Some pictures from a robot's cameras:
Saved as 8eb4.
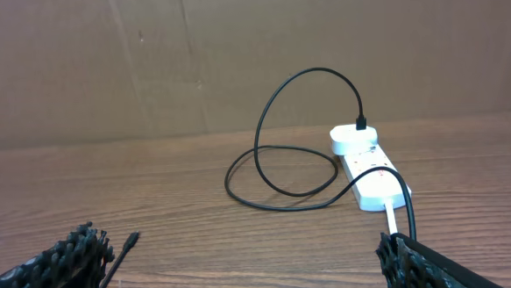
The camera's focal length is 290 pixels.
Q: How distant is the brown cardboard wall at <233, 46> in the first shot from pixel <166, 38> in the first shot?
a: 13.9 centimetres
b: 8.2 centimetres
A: a: 13.9 centimetres
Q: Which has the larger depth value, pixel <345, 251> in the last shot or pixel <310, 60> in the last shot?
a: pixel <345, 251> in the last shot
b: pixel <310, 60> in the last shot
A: b: pixel <310, 60> in the last shot
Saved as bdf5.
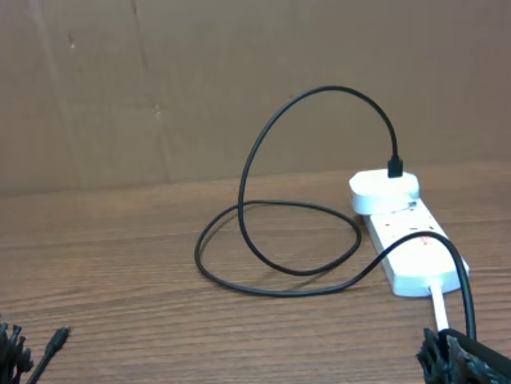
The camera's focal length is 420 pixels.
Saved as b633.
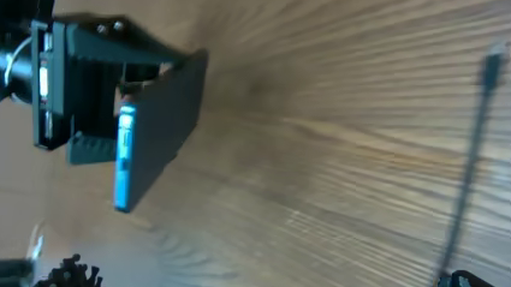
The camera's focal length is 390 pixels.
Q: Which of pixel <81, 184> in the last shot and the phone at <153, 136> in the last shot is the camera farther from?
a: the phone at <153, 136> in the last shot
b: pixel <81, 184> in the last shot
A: b: pixel <81, 184> in the last shot
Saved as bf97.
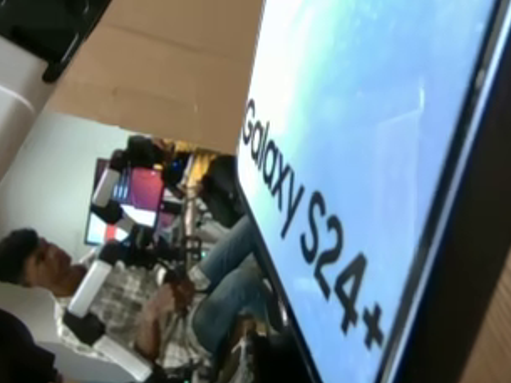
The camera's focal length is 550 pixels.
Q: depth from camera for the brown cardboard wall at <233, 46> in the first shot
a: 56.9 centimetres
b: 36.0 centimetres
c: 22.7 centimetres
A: a: 56.9 centimetres
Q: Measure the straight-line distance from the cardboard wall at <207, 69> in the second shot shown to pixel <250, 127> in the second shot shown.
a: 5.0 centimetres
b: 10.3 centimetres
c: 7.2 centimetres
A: b: 10.3 centimetres
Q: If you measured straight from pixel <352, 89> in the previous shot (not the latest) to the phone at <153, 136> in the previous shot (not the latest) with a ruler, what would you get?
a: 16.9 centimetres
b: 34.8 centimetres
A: a: 16.9 centimetres
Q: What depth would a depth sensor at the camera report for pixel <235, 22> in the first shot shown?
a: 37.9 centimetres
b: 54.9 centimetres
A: b: 54.9 centimetres
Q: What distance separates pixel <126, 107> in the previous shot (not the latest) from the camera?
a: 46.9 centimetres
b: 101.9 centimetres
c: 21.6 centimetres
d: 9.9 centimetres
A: c: 21.6 centimetres
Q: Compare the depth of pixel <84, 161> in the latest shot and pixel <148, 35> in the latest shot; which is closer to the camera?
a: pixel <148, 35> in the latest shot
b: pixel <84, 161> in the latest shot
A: a: pixel <148, 35> in the latest shot
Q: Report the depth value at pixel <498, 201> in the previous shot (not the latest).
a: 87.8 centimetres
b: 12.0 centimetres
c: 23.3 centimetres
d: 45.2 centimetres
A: c: 23.3 centimetres
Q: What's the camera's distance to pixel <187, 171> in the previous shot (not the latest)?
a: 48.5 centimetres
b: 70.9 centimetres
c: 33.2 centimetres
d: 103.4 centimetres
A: a: 48.5 centimetres
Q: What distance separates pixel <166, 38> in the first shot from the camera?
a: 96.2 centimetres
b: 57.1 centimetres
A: b: 57.1 centimetres
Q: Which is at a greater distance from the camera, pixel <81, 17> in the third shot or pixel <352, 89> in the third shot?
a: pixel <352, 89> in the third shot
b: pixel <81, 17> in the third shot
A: a: pixel <352, 89> in the third shot
